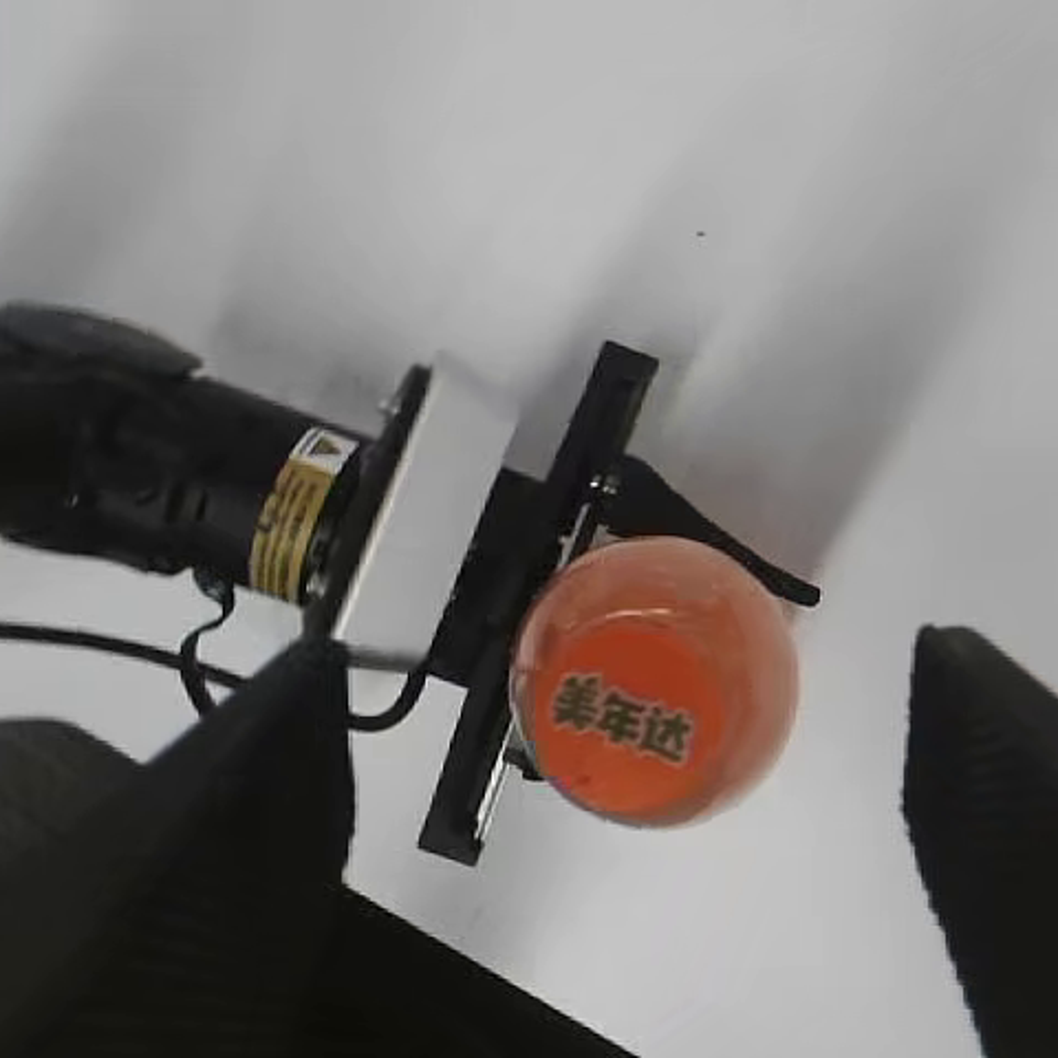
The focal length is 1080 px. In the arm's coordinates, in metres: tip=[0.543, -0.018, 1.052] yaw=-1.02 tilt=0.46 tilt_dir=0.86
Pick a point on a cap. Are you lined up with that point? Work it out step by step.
Cap: pixel (635, 715)
Where the gripper would land: (674, 657)
Error right in the image ≈ -0.007 m
Error up in the image ≈ -0.009 m
Image right, in the arm's axes = (cos(yaw), sin(yaw)) = (cos(-1.02), sin(-1.02)) = (0.523, -0.852)
Image up, in the arm's axes = (-sin(yaw), cos(yaw)) = (0.852, 0.523)
Move = error right · image right + error up · image up = -0.007 · (0.523, -0.852) + (-0.009) · (0.852, 0.523) = (-0.011, 0.001) m
Goal = tip + move = (0.543, -0.018) + (-0.011, 0.001) = (0.532, -0.017) m
Distance to move = √((-0.011)² + 0.001²) = 0.011 m
Lined up (within 0.02 m)? 0.011 < 0.02, so yes
